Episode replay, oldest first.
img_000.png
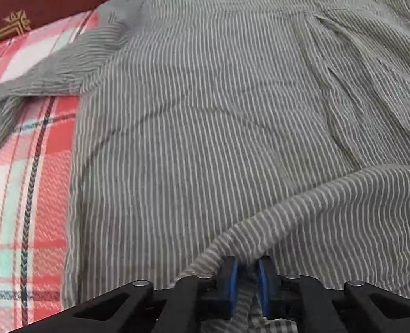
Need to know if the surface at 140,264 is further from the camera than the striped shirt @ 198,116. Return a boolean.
false
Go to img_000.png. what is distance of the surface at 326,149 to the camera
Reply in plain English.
That's 178 mm.
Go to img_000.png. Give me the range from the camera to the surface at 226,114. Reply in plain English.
Roughly 206 mm.
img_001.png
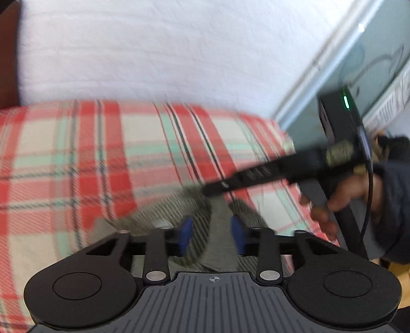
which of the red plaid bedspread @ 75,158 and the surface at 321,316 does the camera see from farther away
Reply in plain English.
Looks like the red plaid bedspread @ 75,158.
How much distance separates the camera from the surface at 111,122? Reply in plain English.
The camera is 327 mm from the surface at 111,122.
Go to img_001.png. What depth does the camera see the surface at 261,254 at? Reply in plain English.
Estimated at 72 mm.
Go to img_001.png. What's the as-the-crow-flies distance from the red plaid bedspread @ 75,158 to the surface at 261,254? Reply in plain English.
It's about 298 mm.
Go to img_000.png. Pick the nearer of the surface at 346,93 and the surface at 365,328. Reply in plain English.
the surface at 365,328
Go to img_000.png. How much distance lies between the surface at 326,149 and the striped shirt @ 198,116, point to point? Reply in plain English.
Best guess: 92 mm.
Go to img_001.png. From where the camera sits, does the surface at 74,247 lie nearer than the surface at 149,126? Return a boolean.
true
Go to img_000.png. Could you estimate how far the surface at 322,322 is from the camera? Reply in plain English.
Roughly 63 mm.
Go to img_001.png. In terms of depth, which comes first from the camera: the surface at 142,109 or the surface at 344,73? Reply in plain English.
The surface at 142,109.
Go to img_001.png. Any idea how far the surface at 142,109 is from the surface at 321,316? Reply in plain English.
Approximately 416 mm.
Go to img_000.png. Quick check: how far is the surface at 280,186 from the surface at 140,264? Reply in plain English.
roughly 95 mm
